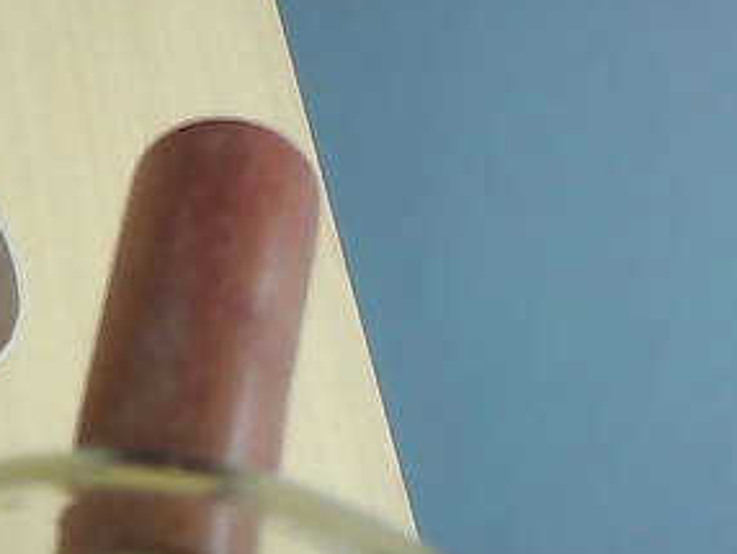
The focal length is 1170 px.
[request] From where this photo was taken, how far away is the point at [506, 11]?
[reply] 2.07 m
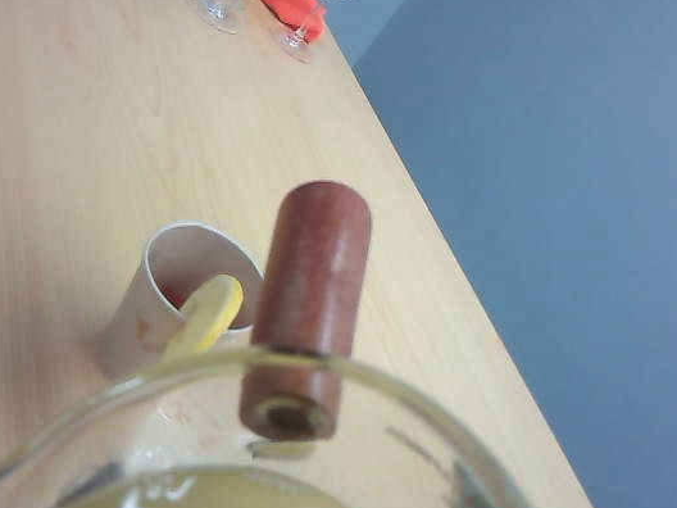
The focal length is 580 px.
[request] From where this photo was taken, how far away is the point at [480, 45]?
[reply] 2.09 m
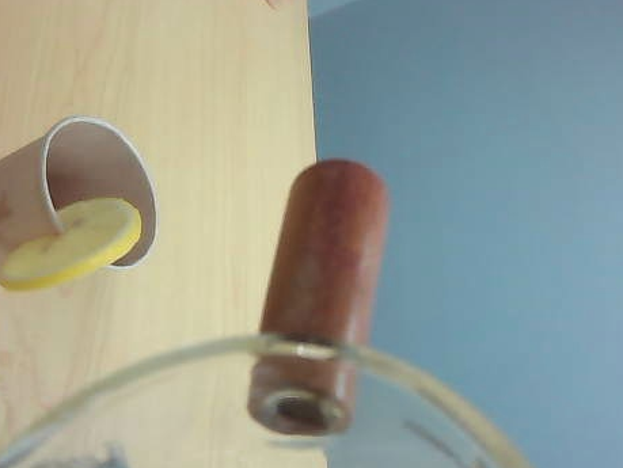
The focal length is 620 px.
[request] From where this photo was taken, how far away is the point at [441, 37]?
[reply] 2.22 m
